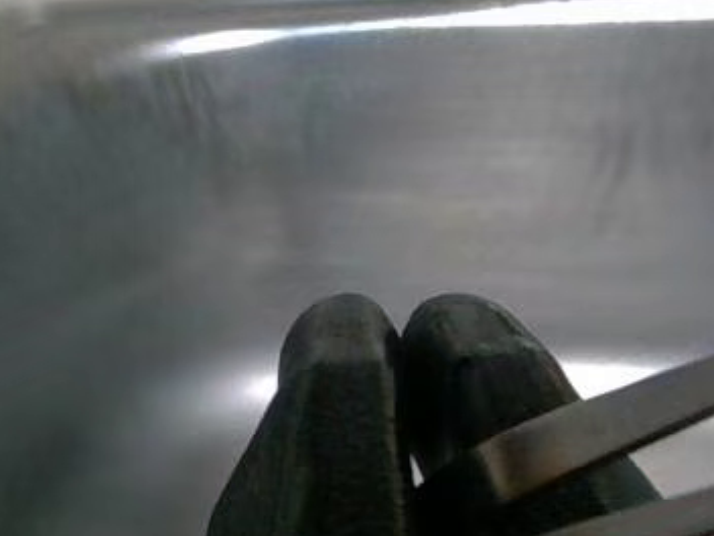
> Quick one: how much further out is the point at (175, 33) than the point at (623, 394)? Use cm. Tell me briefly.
Looks like 22cm.
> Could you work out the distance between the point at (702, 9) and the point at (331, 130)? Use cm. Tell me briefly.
About 14cm, straight-line.
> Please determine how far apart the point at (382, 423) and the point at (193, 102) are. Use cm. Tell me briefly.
Around 25cm, point to point.
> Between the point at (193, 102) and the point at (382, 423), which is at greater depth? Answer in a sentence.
The point at (193, 102) sits farther back.
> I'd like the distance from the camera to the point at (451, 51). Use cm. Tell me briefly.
30cm, roughly.
